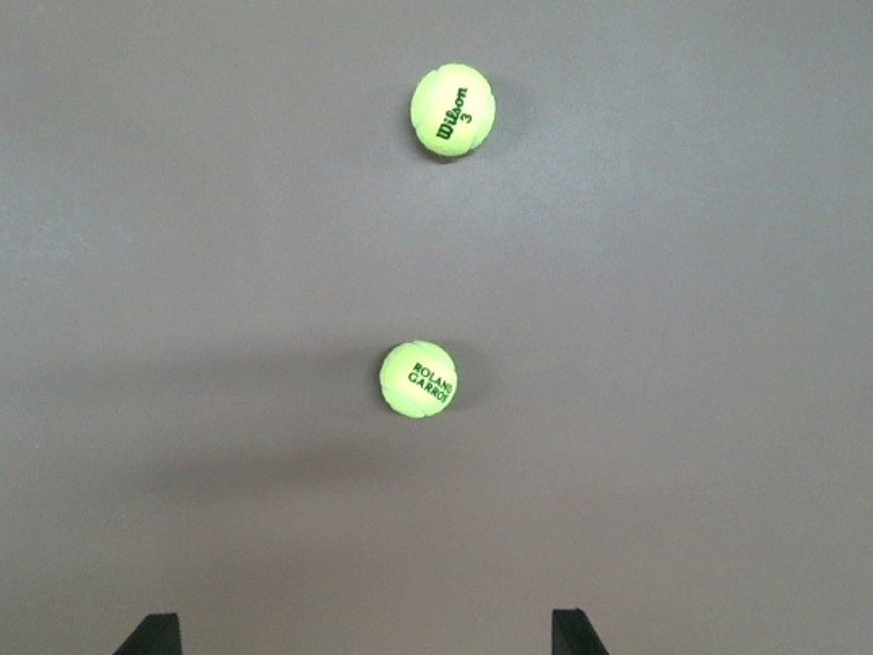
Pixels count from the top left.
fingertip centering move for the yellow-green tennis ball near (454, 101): 5.0 cm to the right, then 24.7 cm up
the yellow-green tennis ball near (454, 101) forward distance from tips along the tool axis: 35.3 cm
